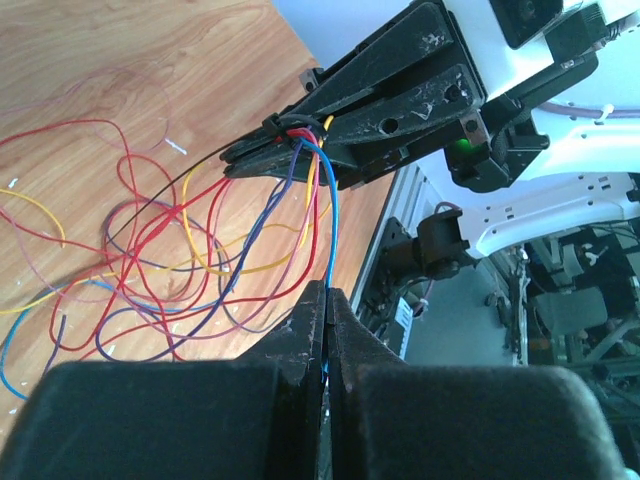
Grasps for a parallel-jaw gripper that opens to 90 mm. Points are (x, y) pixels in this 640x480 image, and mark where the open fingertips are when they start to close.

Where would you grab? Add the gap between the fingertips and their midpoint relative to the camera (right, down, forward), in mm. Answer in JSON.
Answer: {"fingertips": [[133, 231], [157, 250]], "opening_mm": 28, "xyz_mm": [-168, -2, 362]}

